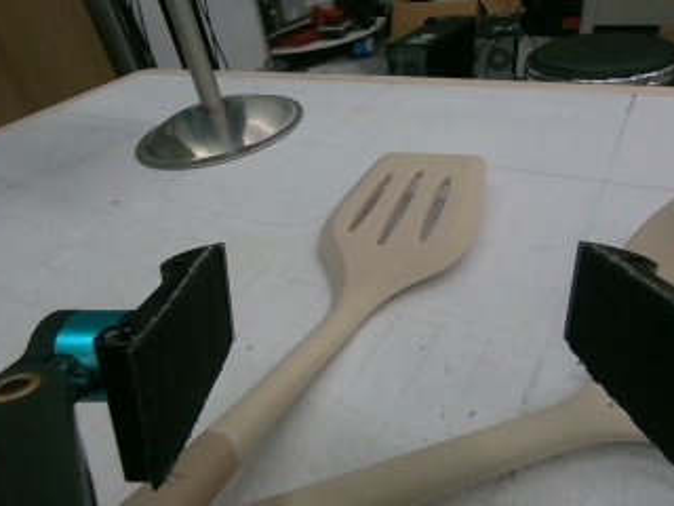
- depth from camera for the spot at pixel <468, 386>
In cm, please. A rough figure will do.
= 16
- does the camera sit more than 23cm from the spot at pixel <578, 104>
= Yes
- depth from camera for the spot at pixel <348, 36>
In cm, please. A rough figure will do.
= 279
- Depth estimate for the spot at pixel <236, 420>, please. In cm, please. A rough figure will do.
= 14
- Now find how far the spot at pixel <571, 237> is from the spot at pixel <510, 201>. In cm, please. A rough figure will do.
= 4
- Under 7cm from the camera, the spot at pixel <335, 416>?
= No
